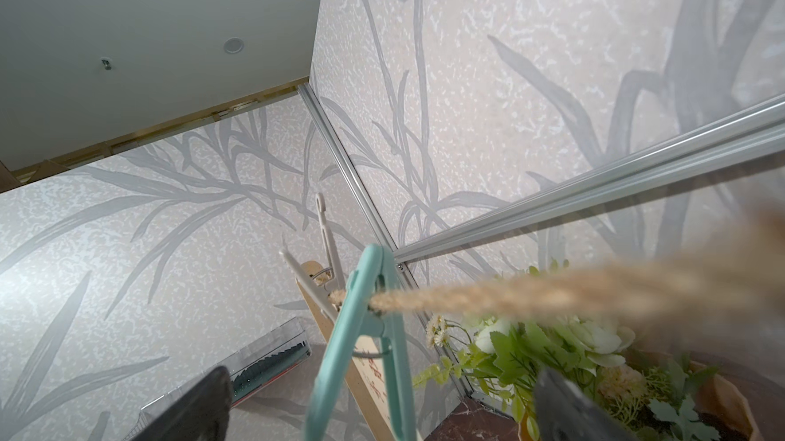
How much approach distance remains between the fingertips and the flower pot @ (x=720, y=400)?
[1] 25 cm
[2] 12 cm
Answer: [2]
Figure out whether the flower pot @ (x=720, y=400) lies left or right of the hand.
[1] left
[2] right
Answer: [2]
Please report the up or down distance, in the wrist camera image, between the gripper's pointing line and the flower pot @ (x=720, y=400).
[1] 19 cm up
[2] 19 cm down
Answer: [2]
